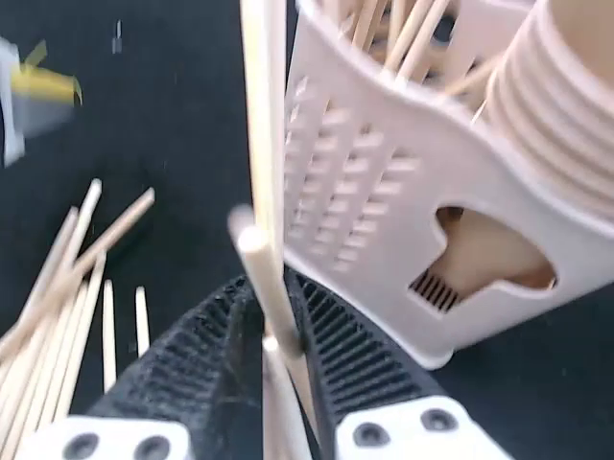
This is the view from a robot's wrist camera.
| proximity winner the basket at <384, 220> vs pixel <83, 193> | The basket at <384, 220> |
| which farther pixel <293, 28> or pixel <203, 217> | Pixel <293, 28> |
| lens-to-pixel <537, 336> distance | 287 mm |
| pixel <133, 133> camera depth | 291 mm |
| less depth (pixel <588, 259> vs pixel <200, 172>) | Pixel <588, 259> |
